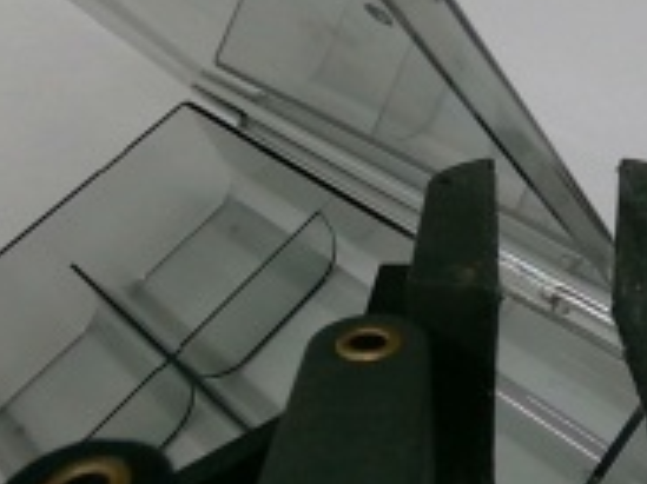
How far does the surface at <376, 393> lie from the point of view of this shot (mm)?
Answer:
About 66 mm.
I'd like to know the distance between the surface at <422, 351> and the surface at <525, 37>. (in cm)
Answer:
About 25.1 cm.
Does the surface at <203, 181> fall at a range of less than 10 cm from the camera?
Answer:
No.
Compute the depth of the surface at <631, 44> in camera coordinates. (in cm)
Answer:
About 26.9 cm.
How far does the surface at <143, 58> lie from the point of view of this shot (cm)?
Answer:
About 38.0 cm.
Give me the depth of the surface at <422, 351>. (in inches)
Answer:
About 2.8 in.
